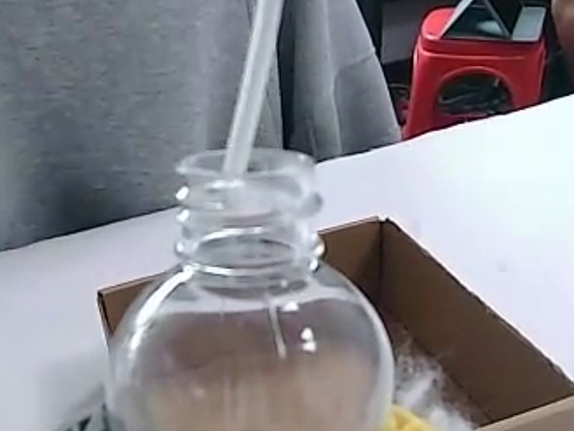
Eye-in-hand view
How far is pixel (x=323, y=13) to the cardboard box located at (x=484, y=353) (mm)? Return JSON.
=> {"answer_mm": 319}
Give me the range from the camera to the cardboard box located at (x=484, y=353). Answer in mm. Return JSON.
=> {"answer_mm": 325}
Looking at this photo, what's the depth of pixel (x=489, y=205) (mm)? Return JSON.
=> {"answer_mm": 487}
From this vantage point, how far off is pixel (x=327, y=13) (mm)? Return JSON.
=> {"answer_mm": 573}
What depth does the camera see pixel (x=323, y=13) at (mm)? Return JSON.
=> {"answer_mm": 571}
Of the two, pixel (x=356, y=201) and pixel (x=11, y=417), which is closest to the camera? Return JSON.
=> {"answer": "pixel (x=11, y=417)"}
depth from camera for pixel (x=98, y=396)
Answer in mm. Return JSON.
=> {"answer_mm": 372}
